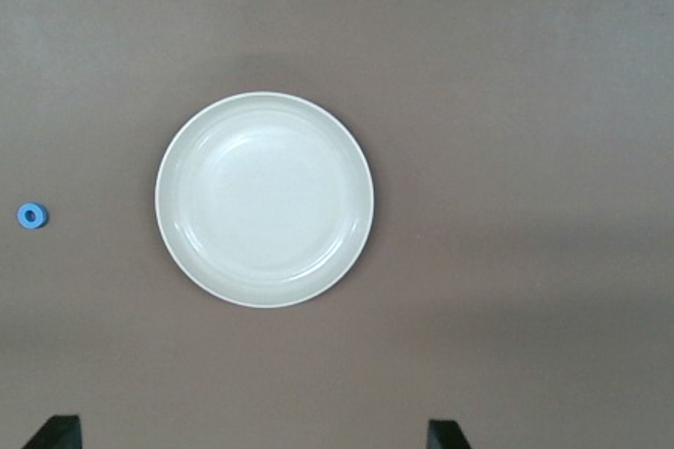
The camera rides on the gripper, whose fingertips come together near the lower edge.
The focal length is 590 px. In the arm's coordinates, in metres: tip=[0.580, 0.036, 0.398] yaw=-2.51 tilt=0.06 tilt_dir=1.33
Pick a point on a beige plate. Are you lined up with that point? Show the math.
Beige plate: at (266, 199)
Spot straight below the gripper: (301, 218)
Error right in the image ≈ -0.032 m
Error up in the image ≈ 0.019 m
Image right, in the arm's axes = (cos(yaw), sin(yaw)) = (cos(-2.51), sin(-2.51)) = (-0.807, -0.590)
Image up, in the arm's axes = (-sin(yaw), cos(yaw)) = (0.590, -0.807)
Move = error right * image right + error up * image up = -0.032 * (-0.807, -0.590) + 0.019 * (0.590, -0.807) = (0.037, 0.004) m
Target = tip + move = (0.580, 0.036) + (0.037, 0.004) = (0.617, 0.040) m
Distance to move = sqrt(0.037^2 + 0.004^2) = 0.037 m
Lined up (within 0.02 m)? 0.037 >= 0.02, so no
